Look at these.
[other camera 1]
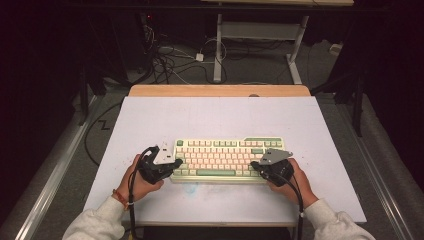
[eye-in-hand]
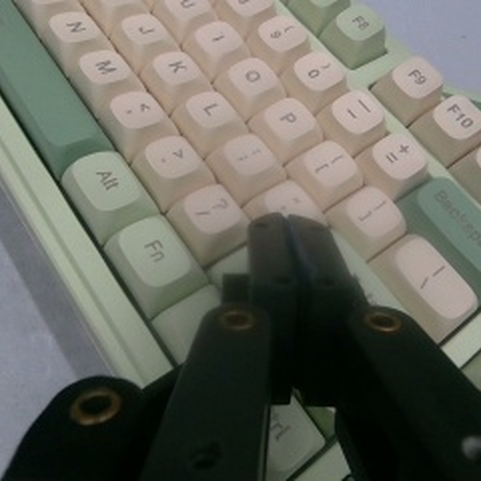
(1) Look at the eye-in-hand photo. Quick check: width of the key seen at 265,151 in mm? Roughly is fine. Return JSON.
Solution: {"value_mm": 16}
